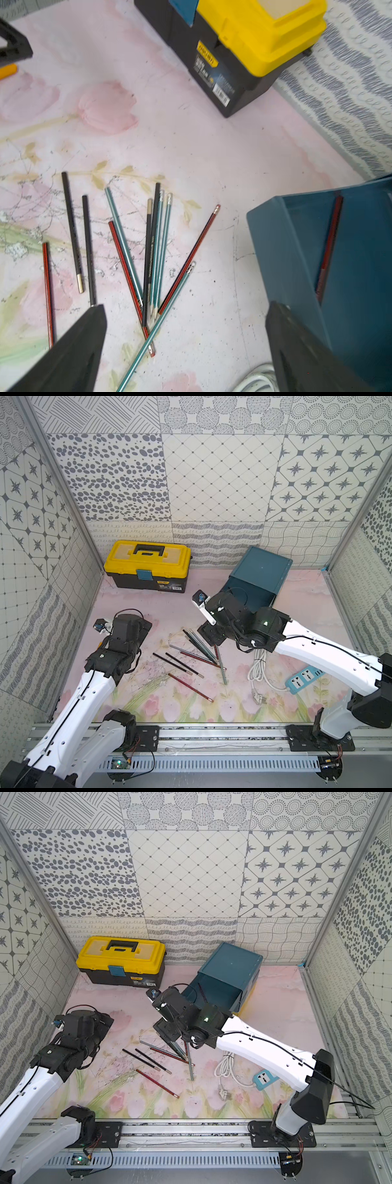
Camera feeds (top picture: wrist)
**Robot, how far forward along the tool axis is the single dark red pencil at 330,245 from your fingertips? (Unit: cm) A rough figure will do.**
13 cm

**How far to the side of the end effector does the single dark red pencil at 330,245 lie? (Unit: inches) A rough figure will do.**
Right by 6 in

